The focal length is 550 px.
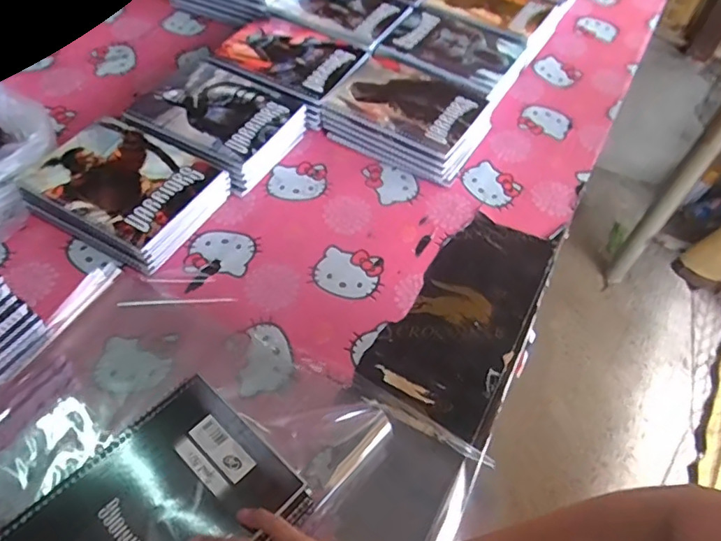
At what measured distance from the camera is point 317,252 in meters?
0.70

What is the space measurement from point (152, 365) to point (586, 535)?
1.461 ft

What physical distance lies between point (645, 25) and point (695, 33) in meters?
0.89

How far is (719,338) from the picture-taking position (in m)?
1.70

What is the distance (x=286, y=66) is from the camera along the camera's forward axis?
33.26 inches

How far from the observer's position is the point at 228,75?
823 millimetres

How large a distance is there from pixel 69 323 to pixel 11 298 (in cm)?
8.5

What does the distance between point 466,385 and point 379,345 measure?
10.6 centimetres

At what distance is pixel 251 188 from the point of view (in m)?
0.76

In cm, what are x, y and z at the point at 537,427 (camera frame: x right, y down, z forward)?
(50.0, 44.3, 154.8)

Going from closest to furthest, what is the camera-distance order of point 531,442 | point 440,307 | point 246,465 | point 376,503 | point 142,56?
point 246,465 < point 376,503 < point 440,307 < point 142,56 < point 531,442

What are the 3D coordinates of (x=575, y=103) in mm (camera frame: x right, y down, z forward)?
(355, -277, 907)

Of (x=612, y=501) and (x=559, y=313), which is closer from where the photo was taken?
(x=612, y=501)

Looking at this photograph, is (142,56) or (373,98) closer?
(373,98)

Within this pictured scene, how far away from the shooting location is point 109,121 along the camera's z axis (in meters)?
0.74

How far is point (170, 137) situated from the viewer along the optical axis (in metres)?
0.73

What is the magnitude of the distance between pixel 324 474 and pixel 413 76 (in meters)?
0.62

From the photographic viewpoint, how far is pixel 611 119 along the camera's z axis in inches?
35.58

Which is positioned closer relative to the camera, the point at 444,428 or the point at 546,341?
the point at 444,428

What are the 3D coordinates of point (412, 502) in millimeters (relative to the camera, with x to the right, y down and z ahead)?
(51, 226, 536)

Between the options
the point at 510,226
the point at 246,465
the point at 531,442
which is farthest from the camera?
the point at 531,442

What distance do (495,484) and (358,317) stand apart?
0.96m

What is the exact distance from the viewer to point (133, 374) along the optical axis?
1.933 ft
